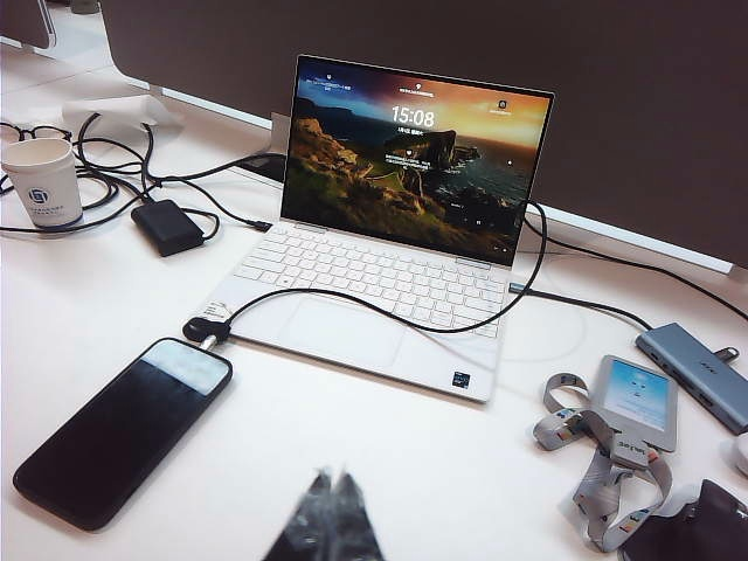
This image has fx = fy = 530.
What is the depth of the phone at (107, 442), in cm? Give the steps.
Actual span ≈ 16.5 cm
Opposite edges: (49, 511), (191, 345)
Span in pixels = √((191 - 49)² + (511 - 345)²) = 218 px
Distance from the camera = focal length · actual span / span in pixels = 530 · 16.5 / 218 = 40.1 cm
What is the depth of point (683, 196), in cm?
62.1
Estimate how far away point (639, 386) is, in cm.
48.3
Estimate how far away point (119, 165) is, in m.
0.776
